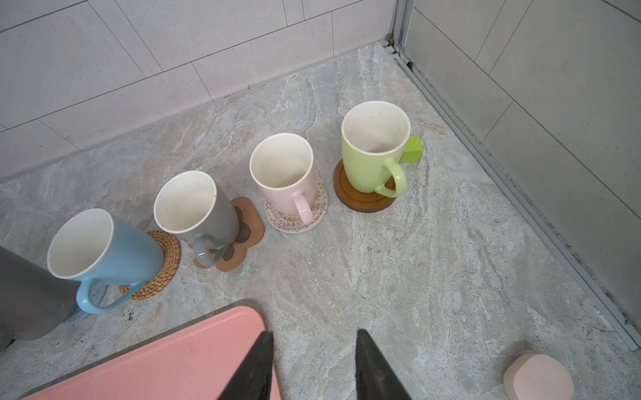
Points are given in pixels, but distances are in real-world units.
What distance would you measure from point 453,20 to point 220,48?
0.45 meters

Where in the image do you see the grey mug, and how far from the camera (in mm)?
(194, 208), 324 mm

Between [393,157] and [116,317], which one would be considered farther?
[116,317]

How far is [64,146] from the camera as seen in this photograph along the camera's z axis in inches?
19.43

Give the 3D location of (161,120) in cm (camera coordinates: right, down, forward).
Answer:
(-34.6, -19.9, 52.2)

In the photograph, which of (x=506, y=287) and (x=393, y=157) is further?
(x=506, y=287)

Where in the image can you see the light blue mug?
(104, 249)

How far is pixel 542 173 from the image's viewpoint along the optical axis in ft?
1.13

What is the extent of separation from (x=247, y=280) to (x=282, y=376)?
0.13 metres

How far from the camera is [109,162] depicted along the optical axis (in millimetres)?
485

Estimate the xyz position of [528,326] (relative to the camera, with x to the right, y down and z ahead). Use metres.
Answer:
(0.264, 0.128, 0.271)

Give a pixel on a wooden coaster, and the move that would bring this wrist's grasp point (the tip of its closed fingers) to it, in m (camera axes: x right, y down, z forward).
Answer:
(364, 202), offset (0.084, -0.064, 0.257)

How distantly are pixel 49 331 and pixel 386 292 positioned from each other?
1.643ft

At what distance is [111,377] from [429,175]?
54.6 cm

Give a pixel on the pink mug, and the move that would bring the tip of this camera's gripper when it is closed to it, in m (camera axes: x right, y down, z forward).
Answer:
[282, 173], offset (-0.042, -0.105, 0.241)

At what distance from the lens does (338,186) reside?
36.9 centimetres

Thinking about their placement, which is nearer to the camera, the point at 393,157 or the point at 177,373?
the point at 393,157

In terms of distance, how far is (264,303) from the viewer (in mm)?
323

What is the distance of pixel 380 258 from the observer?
326mm

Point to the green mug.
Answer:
(376, 145)

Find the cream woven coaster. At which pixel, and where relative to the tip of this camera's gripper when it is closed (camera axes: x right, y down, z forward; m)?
(289, 223), offset (-0.035, -0.034, 0.267)

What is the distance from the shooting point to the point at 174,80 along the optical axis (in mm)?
480

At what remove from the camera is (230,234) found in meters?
0.32
